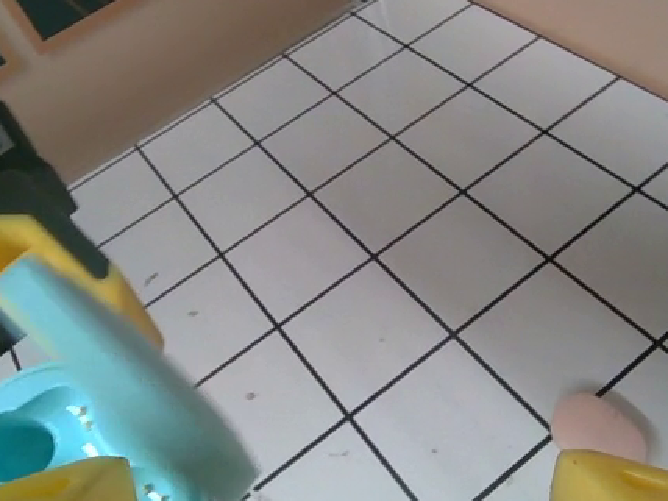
Q: From the camera's point of view, which is nearer: the spot at pixel (423, 194) or the spot at pixel (278, 78)?
Options: the spot at pixel (423, 194) | the spot at pixel (278, 78)
A: the spot at pixel (423, 194)
Q: Give the depth of the spot at pixel (30, 269) relative to the camera.
Options: 17.8 cm | 10.2 cm | 3.3 cm | 5.8 cm
A: 10.2 cm
Q: How far back from the lens is the spot at pixel (17, 445)?
Options: 24.1 cm | 12.7 cm | 3.5 cm | 6.7 cm
A: 12.7 cm
Q: Distance between the spot at pixel (389, 75) and the spot at pixel (423, 194) please
Options: 37.7 cm | 55.5 cm | 25.5 cm | 17.3 cm
A: 17.3 cm
Q: What's the camera's distance to the spot at pixel (634, 192)?
Options: 50.8 cm | 26.0 cm
A: 50.8 cm
